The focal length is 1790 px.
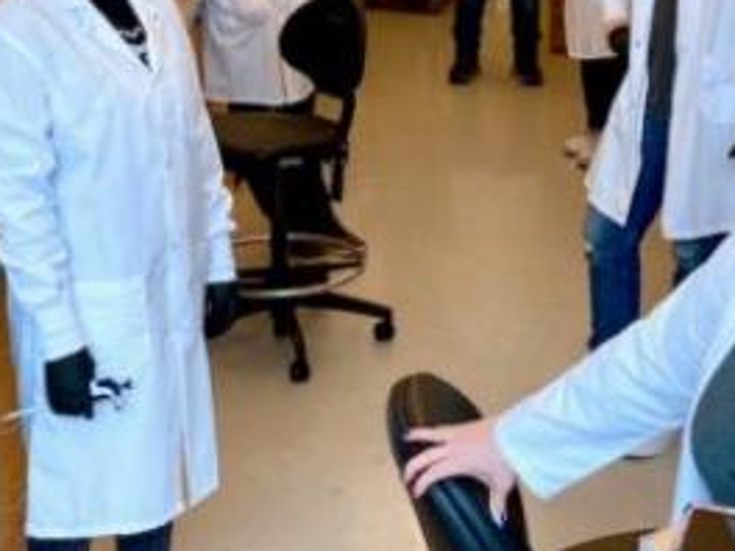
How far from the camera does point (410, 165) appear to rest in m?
6.92

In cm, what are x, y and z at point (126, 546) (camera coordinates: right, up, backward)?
(-43, -49, -326)

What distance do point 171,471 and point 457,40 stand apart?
5.45 meters

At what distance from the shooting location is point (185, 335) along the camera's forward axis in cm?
313

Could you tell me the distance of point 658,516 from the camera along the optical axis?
158 inches

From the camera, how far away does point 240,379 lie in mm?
4886

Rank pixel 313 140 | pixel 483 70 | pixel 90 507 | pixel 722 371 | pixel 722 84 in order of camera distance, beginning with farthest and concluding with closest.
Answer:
pixel 483 70
pixel 313 140
pixel 722 84
pixel 90 507
pixel 722 371

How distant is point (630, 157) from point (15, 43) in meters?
1.78

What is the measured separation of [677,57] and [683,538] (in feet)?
7.94

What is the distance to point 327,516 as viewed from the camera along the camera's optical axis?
4072 millimetres

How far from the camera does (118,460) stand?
9.91 ft

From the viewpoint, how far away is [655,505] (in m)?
4.06

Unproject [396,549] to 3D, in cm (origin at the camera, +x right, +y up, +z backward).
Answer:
(6, -59, -392)

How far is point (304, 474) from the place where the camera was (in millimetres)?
4286

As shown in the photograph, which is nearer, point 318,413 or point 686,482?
point 686,482

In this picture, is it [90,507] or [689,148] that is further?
[689,148]

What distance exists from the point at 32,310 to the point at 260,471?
153 cm

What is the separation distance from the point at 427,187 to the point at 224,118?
5.19ft

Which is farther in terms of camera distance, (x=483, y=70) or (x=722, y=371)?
(x=483, y=70)

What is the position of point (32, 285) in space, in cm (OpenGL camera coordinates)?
(-53, -1, -285)

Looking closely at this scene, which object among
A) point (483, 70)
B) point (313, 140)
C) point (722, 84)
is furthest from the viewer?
point (483, 70)

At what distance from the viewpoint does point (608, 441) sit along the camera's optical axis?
221cm

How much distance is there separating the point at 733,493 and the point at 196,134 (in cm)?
157
